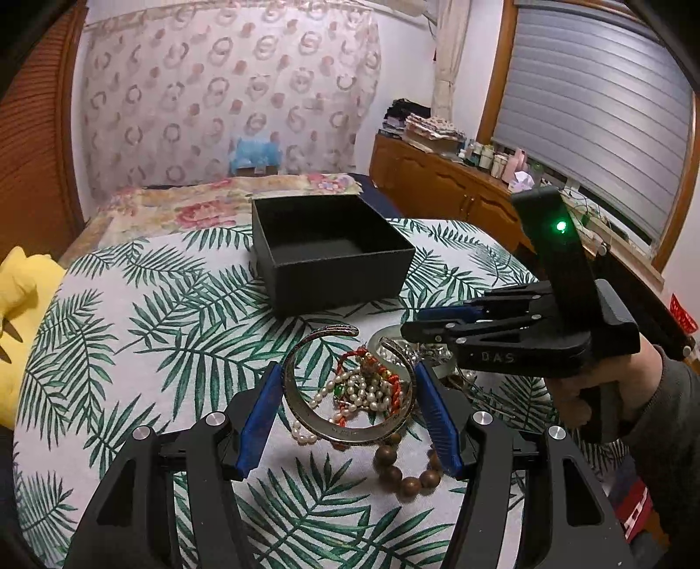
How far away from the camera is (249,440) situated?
69 mm

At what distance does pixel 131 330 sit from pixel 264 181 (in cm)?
125.0

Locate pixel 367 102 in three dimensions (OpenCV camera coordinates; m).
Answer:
(0.144, -1.571, 1.748)

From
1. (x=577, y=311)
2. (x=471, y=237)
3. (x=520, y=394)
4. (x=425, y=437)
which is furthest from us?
(x=471, y=237)

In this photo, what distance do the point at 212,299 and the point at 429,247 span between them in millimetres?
285

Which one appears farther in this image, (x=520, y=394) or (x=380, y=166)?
(x=380, y=166)

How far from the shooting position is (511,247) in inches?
45.42

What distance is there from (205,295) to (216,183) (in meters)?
1.226

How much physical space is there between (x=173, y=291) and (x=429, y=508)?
278mm

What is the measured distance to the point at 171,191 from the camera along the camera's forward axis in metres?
1.046

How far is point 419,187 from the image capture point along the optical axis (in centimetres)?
168.7

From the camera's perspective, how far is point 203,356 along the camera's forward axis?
0.180 metres

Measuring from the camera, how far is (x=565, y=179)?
1137 mm

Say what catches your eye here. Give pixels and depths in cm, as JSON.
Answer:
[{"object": "black box", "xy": [328, 250], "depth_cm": 31.4}]

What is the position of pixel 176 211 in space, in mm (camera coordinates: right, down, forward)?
(-742, -371, 934)

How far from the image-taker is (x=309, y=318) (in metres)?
0.231

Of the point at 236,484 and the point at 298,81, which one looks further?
the point at 298,81

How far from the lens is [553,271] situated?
0.112m
